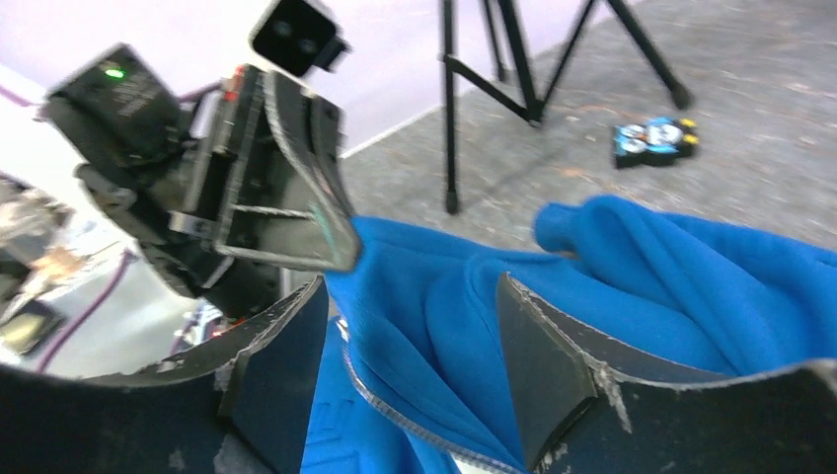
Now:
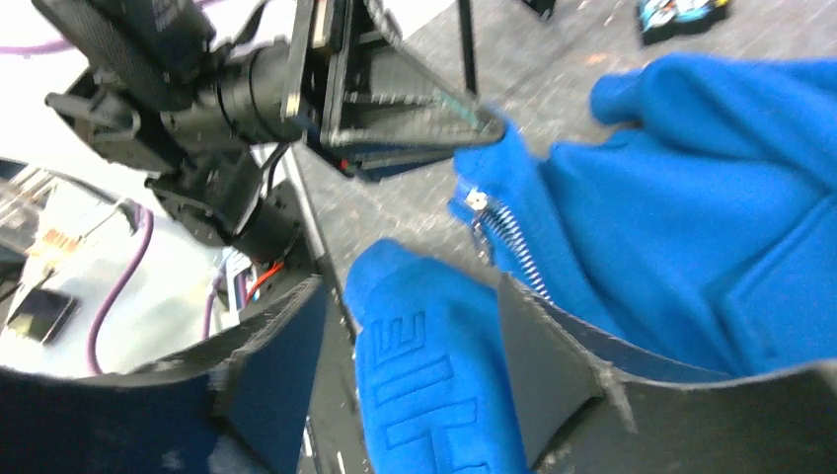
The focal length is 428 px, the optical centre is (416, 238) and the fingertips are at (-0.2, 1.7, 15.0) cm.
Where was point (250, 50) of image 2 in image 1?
[197, 137]
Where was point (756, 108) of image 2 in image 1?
[672, 260]
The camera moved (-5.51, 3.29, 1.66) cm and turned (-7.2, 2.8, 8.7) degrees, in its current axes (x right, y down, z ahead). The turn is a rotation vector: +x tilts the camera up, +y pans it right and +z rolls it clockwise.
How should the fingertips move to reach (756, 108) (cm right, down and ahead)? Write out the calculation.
In image 1: (672, 260)
Lens distortion: small
Without the rotation = (672, 260) rotated by (7.2, -2.8, -8.7) degrees = (642, 170)
Parallax in x = 642 - 756 = -114 px
Pixels from centre = 642 - 416 = 226 px
Depth = (focal length * move right - pixels from centre * move ahead) / parallax = (428 * (-5.51) - 226 * 1.66) / (-114) = (-2358.28 - 375.16) / (-114) = -2733.44 / (-114) = 24.0 cm
Right of the camera ~ 19.3 cm
Down from the camera ~ -7.4 cm
Offset = (right, down, depth) - fingertips = (19.3, -7.4, 24.0) - (-0.2, 1.7, 15.0) = (19.5, -9.1, 9.0) cm
Between the fingers? no
